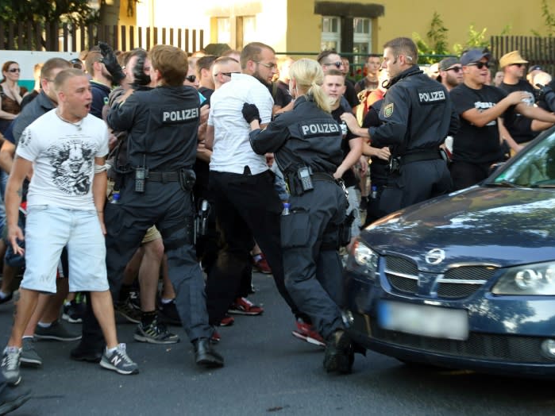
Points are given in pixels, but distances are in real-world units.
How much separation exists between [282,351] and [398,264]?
1.58 metres

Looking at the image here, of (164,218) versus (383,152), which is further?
(383,152)

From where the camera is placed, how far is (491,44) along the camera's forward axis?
19.8m

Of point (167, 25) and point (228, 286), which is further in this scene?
point (167, 25)

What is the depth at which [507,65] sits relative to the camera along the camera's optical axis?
10983 millimetres

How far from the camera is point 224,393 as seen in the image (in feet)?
18.2

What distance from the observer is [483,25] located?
74.9ft

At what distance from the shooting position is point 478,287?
16.0ft

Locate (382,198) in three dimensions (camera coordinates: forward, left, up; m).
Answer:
(7.77, -0.84, 0.07)

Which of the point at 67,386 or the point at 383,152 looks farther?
the point at 383,152

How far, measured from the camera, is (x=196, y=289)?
246 inches

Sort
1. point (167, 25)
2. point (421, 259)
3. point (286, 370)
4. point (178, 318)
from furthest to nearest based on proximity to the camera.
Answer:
point (167, 25), point (178, 318), point (286, 370), point (421, 259)

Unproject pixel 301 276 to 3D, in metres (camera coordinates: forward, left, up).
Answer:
(6.18, -0.15, -0.44)

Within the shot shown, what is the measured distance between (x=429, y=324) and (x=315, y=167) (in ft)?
5.23

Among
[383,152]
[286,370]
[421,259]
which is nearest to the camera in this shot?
[421,259]

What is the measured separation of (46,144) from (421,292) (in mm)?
2370

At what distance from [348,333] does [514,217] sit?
1.15m

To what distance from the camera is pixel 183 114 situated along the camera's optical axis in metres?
6.33

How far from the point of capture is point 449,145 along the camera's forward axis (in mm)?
9658

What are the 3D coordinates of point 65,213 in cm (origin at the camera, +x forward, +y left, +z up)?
(581, 128, -3)

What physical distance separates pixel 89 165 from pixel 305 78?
1.51 meters

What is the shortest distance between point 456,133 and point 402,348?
3608mm

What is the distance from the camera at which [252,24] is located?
65.4 ft
